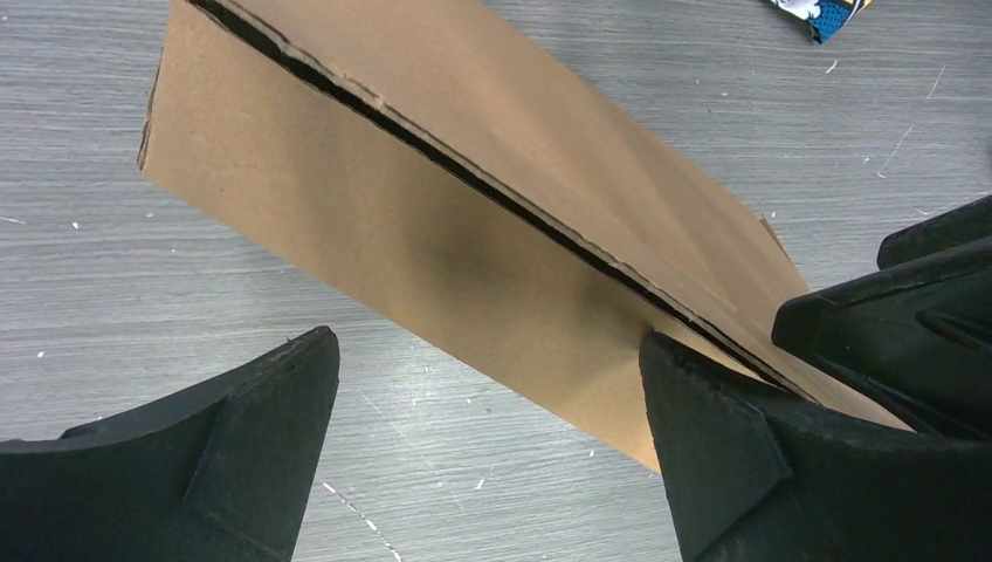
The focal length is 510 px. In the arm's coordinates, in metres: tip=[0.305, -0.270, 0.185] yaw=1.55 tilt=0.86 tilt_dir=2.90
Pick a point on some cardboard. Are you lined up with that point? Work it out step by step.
Cardboard: pixel (370, 128)
Going straight down, the gripper lands at: (487, 344)
Error right in the image ≈ -0.032 m
Error up in the image ≈ 0.051 m
Image right, in the arm's axes = (cos(yaw), sin(yaw)) = (cos(1.55), sin(1.55)) = (0.021, 1.000)
Image up, in the arm's axes = (-sin(yaw), cos(yaw)) = (-1.000, 0.021)
Move = error right × image right + error up × image up = -0.032 × (0.021, 1.000) + 0.051 × (-1.000, 0.021) = (-0.052, -0.031) m
Goal = tip + move = (0.305, -0.270) + (-0.052, -0.031) = (0.253, -0.301) m
Distance to move = √((-0.052)² + (-0.031)²) = 0.061 m
Lined up (within 0.02 m)? 0.061 ≥ 0.02, so no
